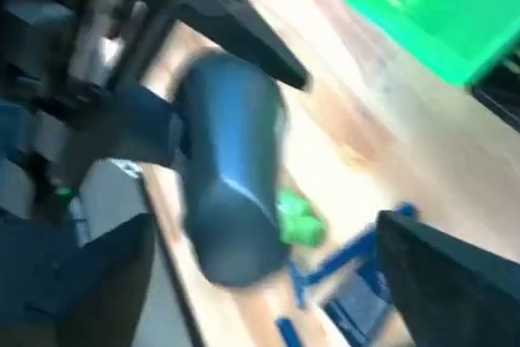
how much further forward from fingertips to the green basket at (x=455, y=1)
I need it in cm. roughly 19.1 cm
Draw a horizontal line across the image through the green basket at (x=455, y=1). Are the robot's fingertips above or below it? below
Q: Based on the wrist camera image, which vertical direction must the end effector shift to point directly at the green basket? up
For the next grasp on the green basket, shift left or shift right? right
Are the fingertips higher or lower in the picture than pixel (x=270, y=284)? higher
